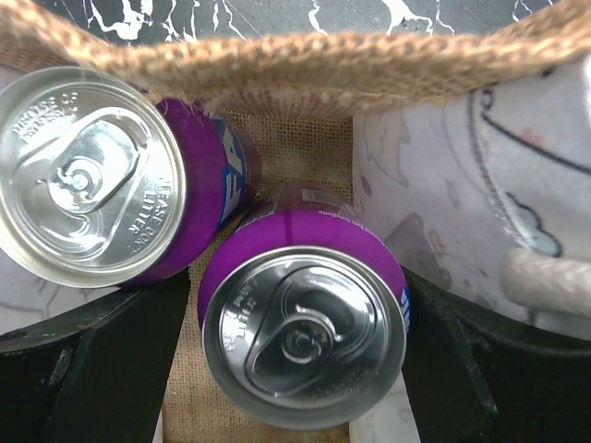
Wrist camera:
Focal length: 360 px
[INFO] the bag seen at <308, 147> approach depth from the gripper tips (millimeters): 74
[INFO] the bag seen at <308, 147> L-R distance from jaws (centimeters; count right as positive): +1.2
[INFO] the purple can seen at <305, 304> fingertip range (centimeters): 6.0
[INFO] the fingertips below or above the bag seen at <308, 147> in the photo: below
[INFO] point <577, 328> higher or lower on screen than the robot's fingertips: lower
